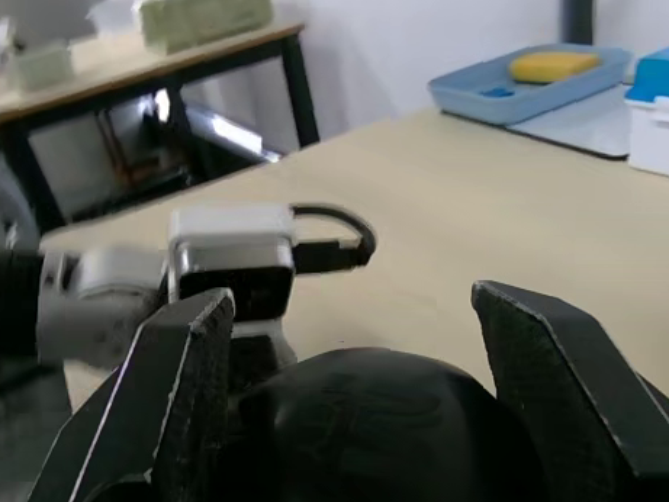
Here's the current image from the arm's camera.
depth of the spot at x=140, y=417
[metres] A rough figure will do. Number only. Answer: 0.06
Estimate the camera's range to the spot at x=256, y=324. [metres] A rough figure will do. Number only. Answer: 0.24
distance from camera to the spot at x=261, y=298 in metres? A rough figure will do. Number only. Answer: 0.22
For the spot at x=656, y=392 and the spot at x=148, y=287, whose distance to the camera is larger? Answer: spot at x=148, y=287
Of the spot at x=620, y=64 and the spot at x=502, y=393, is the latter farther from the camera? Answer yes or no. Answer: No
